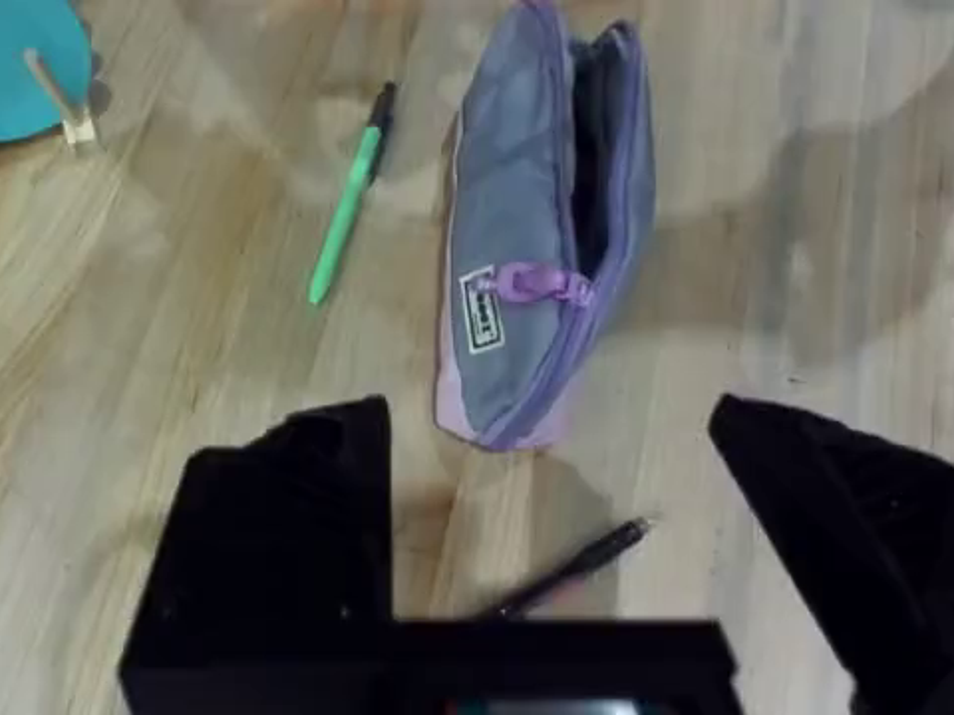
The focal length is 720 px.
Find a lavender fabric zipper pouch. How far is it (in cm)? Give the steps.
Pixel: (555, 145)
Edge pixels: (449, 220), (647, 235)
Apparent size = sqrt((647 - 449)^2 + (235 - 220)^2) = 199 px
True size: about 9.8 cm
Distance from the camera = focal length * true size / apparent size = 720 * 9.8 / 199 = 35.5 cm
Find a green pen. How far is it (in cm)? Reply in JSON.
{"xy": [364, 167], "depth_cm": 41.6}
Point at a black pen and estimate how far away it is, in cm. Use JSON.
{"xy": [625, 537], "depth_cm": 36.9}
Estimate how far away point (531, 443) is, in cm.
37.3
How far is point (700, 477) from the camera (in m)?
0.387
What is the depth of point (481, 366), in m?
0.341
